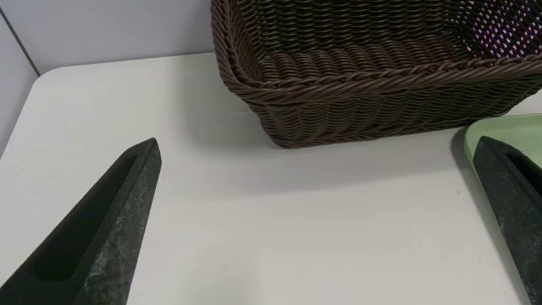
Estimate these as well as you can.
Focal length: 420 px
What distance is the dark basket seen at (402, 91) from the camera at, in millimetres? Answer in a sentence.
The dark basket seen at (402, 91) appears at a camera distance of 310 mm.

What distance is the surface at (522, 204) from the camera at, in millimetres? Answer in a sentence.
The surface at (522, 204) appears at a camera distance of 93 mm.

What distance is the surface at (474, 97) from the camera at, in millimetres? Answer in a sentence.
The surface at (474, 97) appears at a camera distance of 343 mm.

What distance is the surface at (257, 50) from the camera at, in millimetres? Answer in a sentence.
The surface at (257, 50) appears at a camera distance of 454 mm.

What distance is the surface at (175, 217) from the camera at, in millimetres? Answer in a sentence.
The surface at (175, 217) appears at a camera distance of 350 mm.

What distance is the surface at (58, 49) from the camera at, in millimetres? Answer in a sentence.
The surface at (58, 49) appears at a camera distance of 479 mm.

